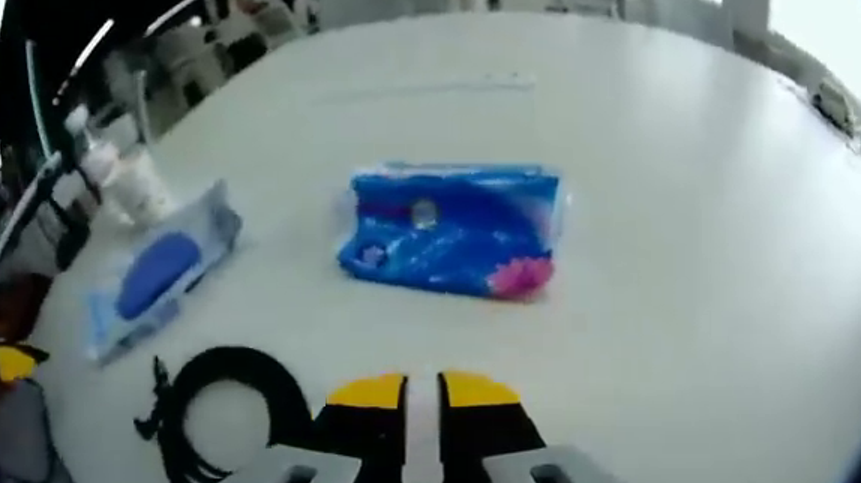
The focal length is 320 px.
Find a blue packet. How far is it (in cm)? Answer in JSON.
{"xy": [450, 227], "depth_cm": 19.6}
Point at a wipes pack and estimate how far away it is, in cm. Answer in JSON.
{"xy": [158, 275], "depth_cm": 21.1}
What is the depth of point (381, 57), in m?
0.508
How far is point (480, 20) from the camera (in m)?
0.658
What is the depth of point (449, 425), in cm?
7.3
